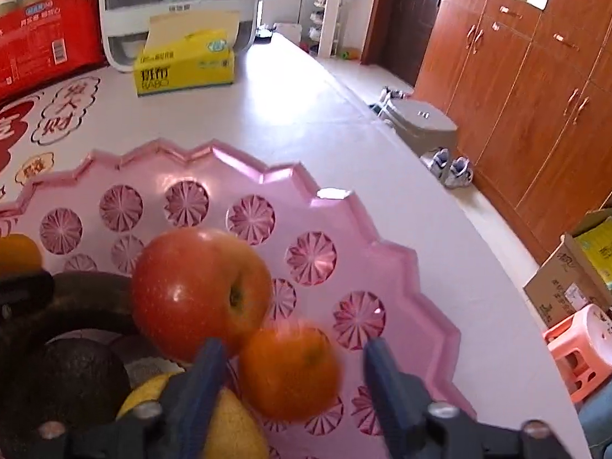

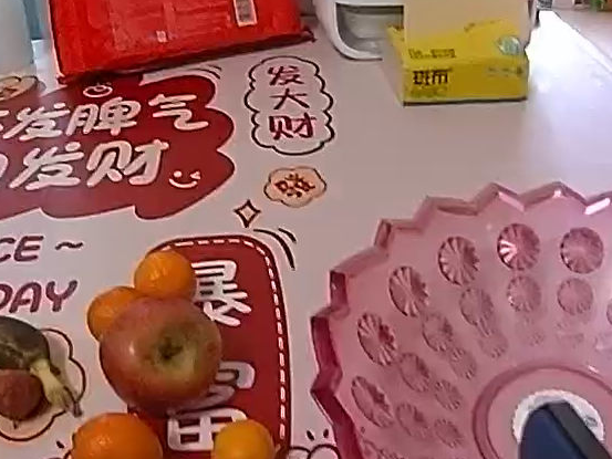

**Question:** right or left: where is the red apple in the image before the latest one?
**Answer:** left

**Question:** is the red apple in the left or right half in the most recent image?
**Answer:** left

